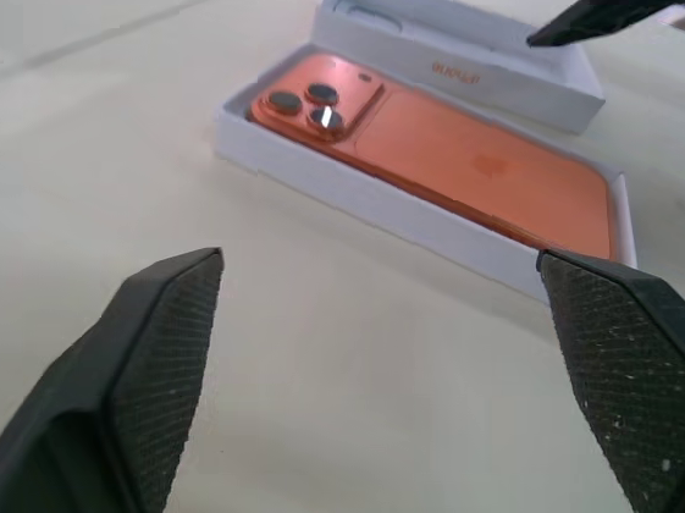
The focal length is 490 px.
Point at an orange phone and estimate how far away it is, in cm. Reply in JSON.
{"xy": [537, 196], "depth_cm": 20.3}
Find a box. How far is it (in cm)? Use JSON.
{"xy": [258, 149], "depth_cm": 19.7}
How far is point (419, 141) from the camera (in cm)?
21.2
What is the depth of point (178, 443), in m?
0.07
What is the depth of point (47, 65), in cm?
22.0
